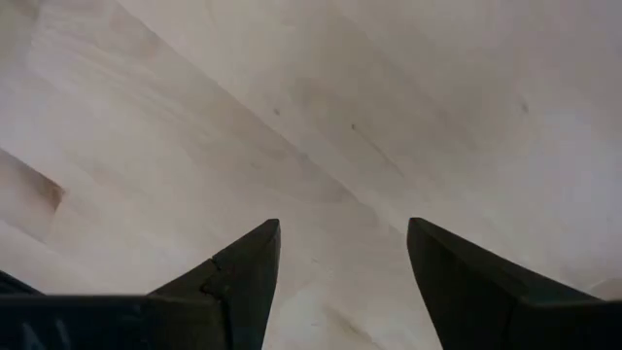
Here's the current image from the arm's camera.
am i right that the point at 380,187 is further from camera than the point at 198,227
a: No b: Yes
a: No
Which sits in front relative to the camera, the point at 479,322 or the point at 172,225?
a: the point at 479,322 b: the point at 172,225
a: the point at 479,322
